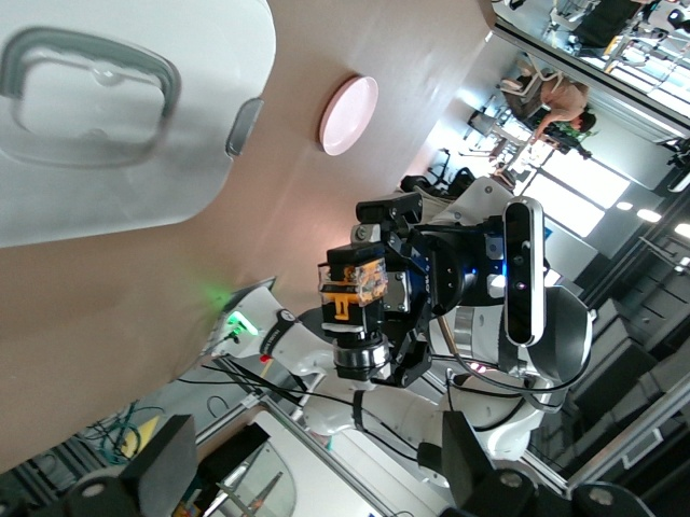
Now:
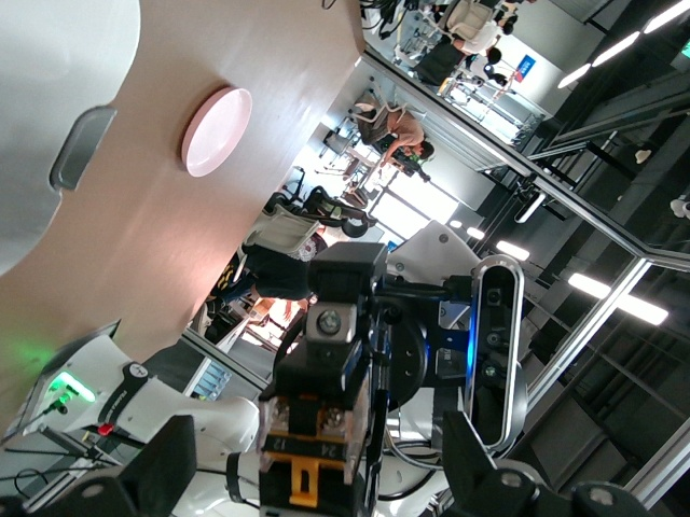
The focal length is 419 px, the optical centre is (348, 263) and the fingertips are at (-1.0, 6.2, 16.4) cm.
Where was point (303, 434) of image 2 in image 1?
[338, 281]
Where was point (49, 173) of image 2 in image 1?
[225, 144]
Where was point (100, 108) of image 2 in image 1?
[254, 100]
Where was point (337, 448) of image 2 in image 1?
[354, 287]
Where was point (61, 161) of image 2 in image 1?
[232, 136]
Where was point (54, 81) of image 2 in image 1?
[229, 90]
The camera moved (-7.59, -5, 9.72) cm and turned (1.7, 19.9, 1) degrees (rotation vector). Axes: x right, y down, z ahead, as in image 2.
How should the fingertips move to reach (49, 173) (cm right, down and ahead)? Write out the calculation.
In image 1: (225, 144)
Lens distortion: small
With the camera's turn undone = (225, 144) rotated by (-1.7, -19.9, -1) degrees = (40, 140)
Disparity in y = 140 - 173 = -33 px
Pixels from centre = 140 - 263 = -123 px
Depth = (focal length * move down - pixels from centre * move ahead) / disparity = (419 * (-5) - (-123) * 9.72) / (-33) = (-2095 - (-1195.56)) / (-33) = -899.44 / (-33) = 27.3 cm
Right of the camera ≈ -19.7 cm
Down from the camera ≈ -5.9 cm
From the fingertips = (right, down, depth) - fingertips = (-19.7, -5.9, 27.3) - (-1.0, 6.2, 16.4) = (-18.7, -12.1, 10.9) cm
If I closed now, would that point be between the fingertips? no
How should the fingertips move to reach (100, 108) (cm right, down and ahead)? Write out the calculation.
In image 1: (254, 100)
Lens distortion: small, but the parallax is too slight for a reliable depth
Depth by eye ≈ 28.0 cm
Right of the camera ≈ -16.7 cm
Down from the camera ≈ -10.5 cm
From the fingertips = (right, down, depth) - fingertips = (-16.7, -10.5, 28.0) - (-1.0, 6.2, 16.4) = (-15.7, -16.7, 11.6) cm
If I closed now, would that point be between the fingertips? no
